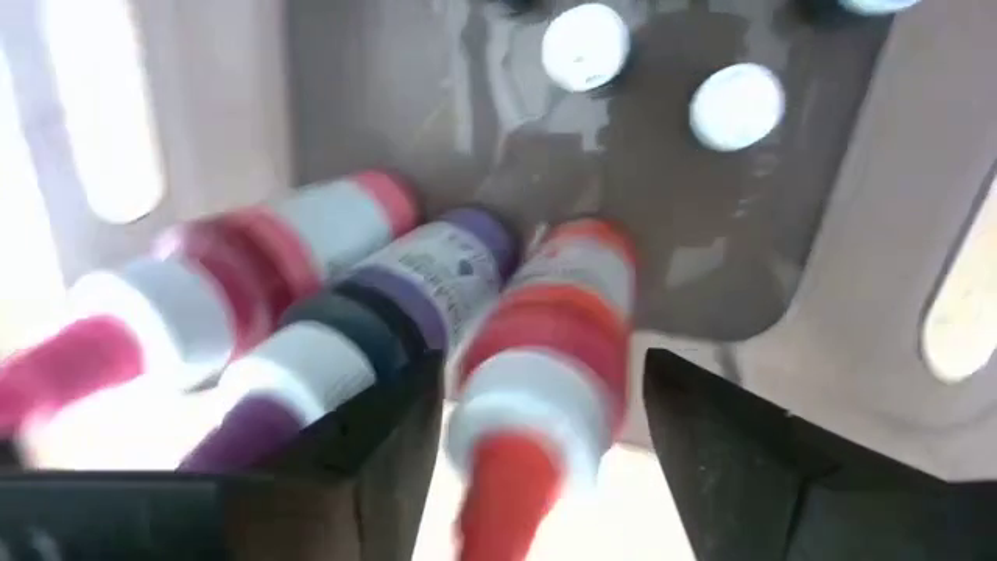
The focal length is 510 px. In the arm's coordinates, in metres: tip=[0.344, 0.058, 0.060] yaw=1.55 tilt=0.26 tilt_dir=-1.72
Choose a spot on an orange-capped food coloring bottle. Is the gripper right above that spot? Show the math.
Orange-capped food coloring bottle: pixel (538, 366)
Where the gripper would land: (549, 373)
Error right in the image ≈ 0.002 m
Error up in the image ≈ 0.012 m
Image right, in the arm's axes = (cos(yaw), sin(yaw)) = (cos(1.55), sin(1.55)) = (0.021, 1.000)
Image up, in the arm's axes = (-sin(yaw), cos(yaw)) = (-1.000, 0.021)
Move = error right * image right + error up * image up = 0.002 * (0.021, 1.000) + 0.012 * (-1.000, 0.021) = (-0.012, 0.002) m
Target = tip + move = (0.344, 0.058) + (-0.012, 0.002) = (0.332, 0.060) m
Length of the move = sqrt((-0.012)^2 + 0.002^2) = 0.012 m
Lined up (within 0.02 m)? 0.012 < 0.02, so yes
